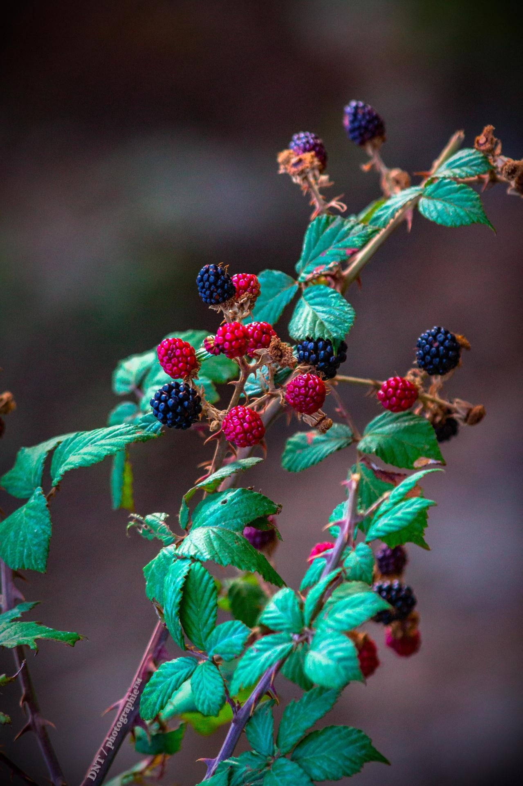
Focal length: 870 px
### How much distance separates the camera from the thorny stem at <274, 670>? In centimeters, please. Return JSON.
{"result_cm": 25.6}

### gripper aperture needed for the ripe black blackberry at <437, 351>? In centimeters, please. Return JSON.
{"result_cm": 1.5}

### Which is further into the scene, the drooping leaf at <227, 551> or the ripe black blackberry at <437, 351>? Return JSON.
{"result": "ripe black blackberry"}

